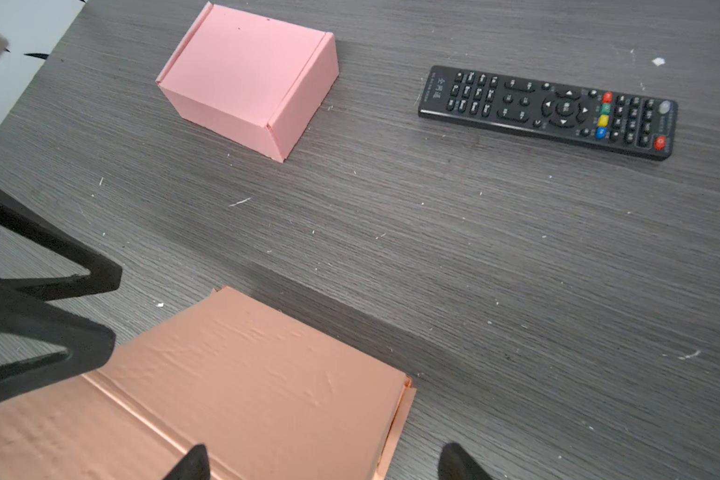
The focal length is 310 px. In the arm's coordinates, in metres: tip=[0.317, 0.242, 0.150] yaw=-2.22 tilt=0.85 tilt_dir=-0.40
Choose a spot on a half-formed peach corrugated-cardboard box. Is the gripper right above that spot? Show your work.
Half-formed peach corrugated-cardboard box: at (233, 379)
Going straight down, the gripper lands at: (354, 440)
Offset right in the picture ≈ -0.061 m
Offset up in the picture ≈ 0.025 m
Picture right, in the arm's axes = (cos(yaw), sin(yaw)) = (cos(-2.22), sin(-2.22)) = (-0.605, -0.797)
Picture up, in the arm's axes = (-sin(yaw), cos(yaw)) = (0.797, -0.605)
Move = offset right * picture right + offset up * picture up = -0.061 * (-0.605, -0.797) + 0.025 * (0.797, -0.605) = (0.057, 0.033) m
Target = tip + move = (0.317, 0.242) + (0.057, 0.033) = (0.374, 0.275) m
Distance to move = sqrt(0.057^2 + 0.033^2) = 0.066 m
Lined up (within 0.02 m)? 0.066 >= 0.02, so no
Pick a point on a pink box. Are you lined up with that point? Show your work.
Pink box: at (245, 78)
Going straight down, the gripper lands at: (354, 440)
Offset right in the picture ≈ -0.096 m
Offset up in the picture ≈ 0.277 m
Picture right, in the arm's axes = (cos(yaw), sin(yaw)) = (cos(-2.22), sin(-2.22)) = (-0.605, -0.797)
Picture up, in the arm's axes = (-sin(yaw), cos(yaw)) = (0.797, -0.605)
Move = offset right * picture right + offset up * picture up = -0.096 * (-0.605, -0.797) + 0.277 * (0.797, -0.605) = (0.279, -0.091) m
Target = tip + move = (0.317, 0.242) + (0.279, -0.091) = (0.596, 0.151) m
Distance to move = sqrt(0.279^2 + (-0.091)^2) = 0.293 m
Lined up (within 0.02 m)? 0.293 >= 0.02, so no
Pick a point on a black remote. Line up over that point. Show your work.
Black remote: at (627, 123)
Going straight down, the gripper lands at: (354, 440)
Offset right in the picture ≈ 0.191 m
Offset up in the picture ≈ 0.187 m
Picture right, in the arm's axes = (cos(yaw), sin(yaw)) = (cos(-2.22), sin(-2.22)) = (-0.605, -0.797)
Picture up, in the arm's axes = (-sin(yaw), cos(yaw)) = (0.797, -0.605)
Move = offset right * picture right + offset up * picture up = 0.191 * (-0.605, -0.797) + 0.187 * (0.797, -0.605) = (0.033, -0.265) m
Target = tip + move = (0.317, 0.242) + (0.033, -0.265) = (0.350, -0.023) m
Distance to move = sqrt(0.033^2 + (-0.265)^2) = 0.267 m
Lined up before moving (within 0.02 m)? 0.267 >= 0.02, so no
